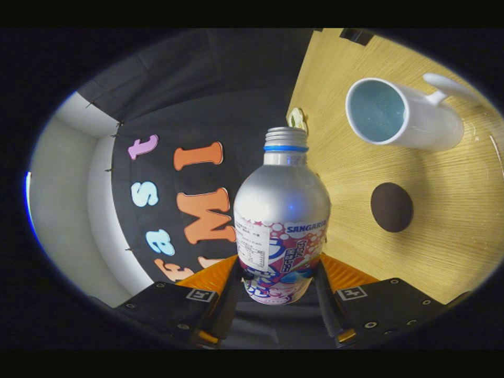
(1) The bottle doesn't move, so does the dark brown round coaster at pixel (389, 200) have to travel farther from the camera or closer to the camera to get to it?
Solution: closer
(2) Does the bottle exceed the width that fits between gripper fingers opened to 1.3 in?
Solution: yes
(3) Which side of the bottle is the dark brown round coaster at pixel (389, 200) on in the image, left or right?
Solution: right
